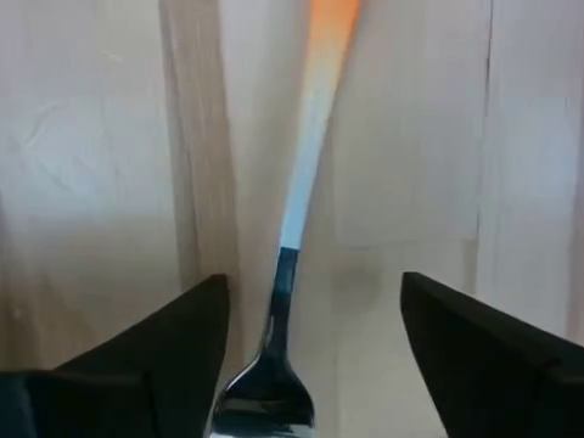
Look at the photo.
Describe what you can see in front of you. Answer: A long, thin utensil with a flared dark end lies on a pale, plank-patterned surface. Its handle goes from dark to pale blue or white and then to orange at the top. Two blurry black gripper fingers reach in from the bottom on either side.
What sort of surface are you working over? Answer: It is a light-coloured surface with a wood-plank pattern.
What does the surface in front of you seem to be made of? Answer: Pale wood or wood-look planks
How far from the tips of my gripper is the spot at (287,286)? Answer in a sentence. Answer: The distance separating the spot at (287,286) from the fingertips is 0.7 centimetres.
